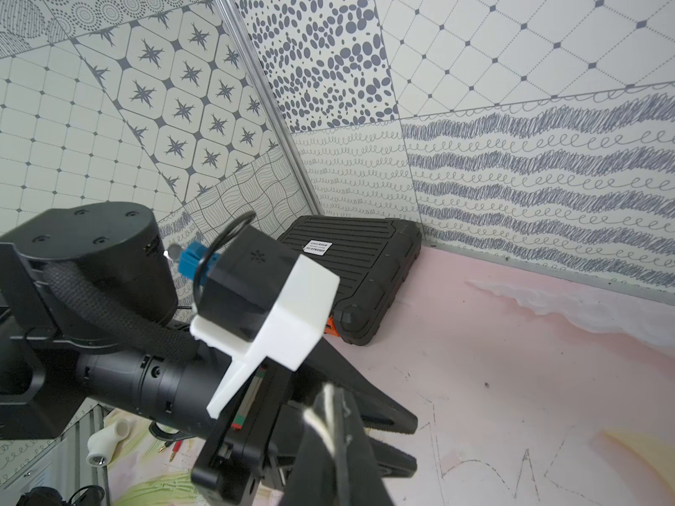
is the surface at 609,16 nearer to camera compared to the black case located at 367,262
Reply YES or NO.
YES
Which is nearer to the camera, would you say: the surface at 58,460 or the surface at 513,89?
the surface at 513,89
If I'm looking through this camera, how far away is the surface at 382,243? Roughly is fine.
586mm
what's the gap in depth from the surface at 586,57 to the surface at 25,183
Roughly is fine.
168mm
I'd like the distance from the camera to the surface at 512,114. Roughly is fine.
413mm
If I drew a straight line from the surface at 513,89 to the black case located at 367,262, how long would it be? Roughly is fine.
339mm
